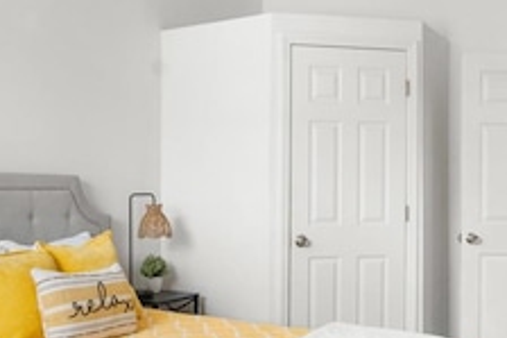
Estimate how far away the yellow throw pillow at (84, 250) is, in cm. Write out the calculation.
Edge pixels: (42, 249), (113, 234)
True size ≈ 32.7 cm
Size in pixels = √((113 − 42)² + (249 − 234)²) = 73 px
Focal length ≈ 690 px
Depth = focal length × true size ÷ size in pixels = 690 × 32.7 ÷ 73 = 309.1 cm
